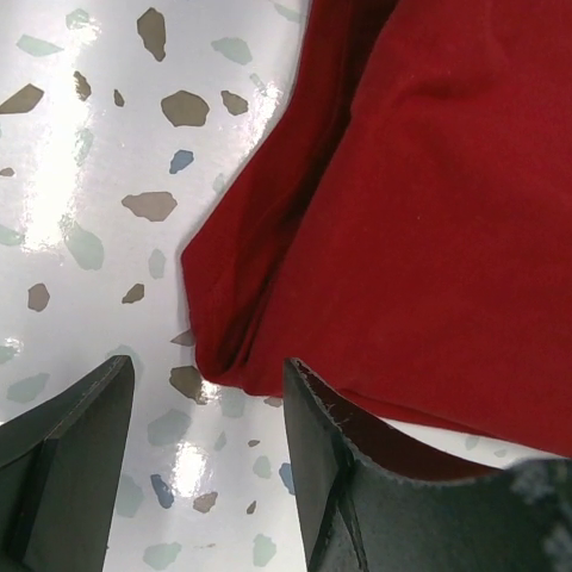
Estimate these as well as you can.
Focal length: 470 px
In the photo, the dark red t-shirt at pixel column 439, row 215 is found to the right of the gripper.
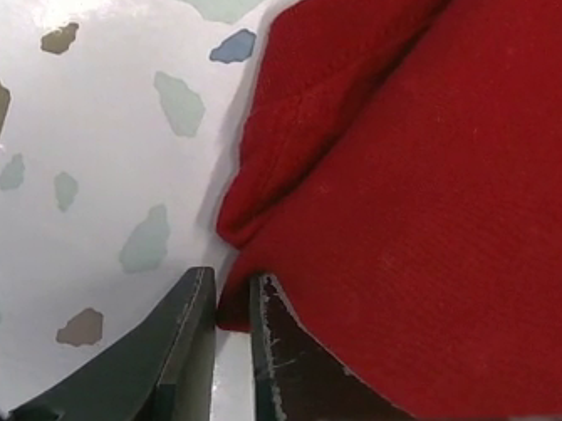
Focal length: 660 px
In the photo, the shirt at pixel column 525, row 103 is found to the right of the gripper.
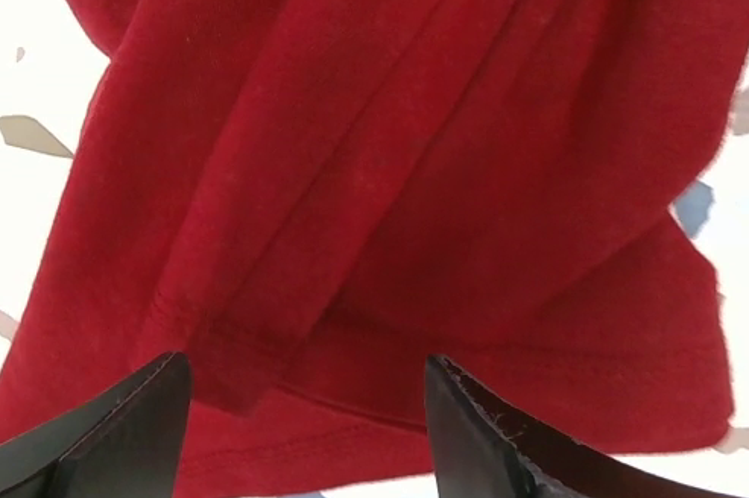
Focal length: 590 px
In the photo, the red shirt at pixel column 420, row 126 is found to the right of the gripper.
